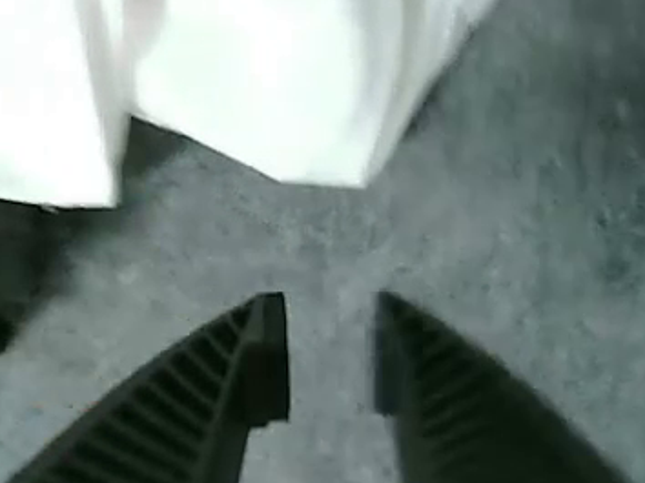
(1) Give me the range from the camera to the spot at 620,267. I need it in cm. Tell me briefly.
Solution: Looks like 23.0cm.
(2) How far from the camera would you say the spot at 449,308 is (cm)? Tell me briefly.
Solution: 24.1cm or so.
(3) Distance from the spot at 297,318 to the spot at 620,267 (cm)? Tell me briefly.
Solution: Roughly 9.4cm in a straight line.
(4) When you look at this photo, can you tell me which of the two, the spot at 277,192 or the spot at 164,8, is positioned farther away from the camera that took it? Tell me briefly.
Solution: The spot at 277,192, by depth.
(5) Tell me the distance between the camera and the spot at 334,259. I need it in cm. Tell me briefly.
Solution: 24.8cm from the camera.
